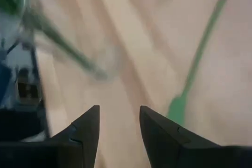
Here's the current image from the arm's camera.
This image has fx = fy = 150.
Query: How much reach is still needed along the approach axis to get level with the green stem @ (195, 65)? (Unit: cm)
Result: 7.8 cm in the pointing direction.
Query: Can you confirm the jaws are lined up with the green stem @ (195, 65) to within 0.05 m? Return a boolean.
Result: False
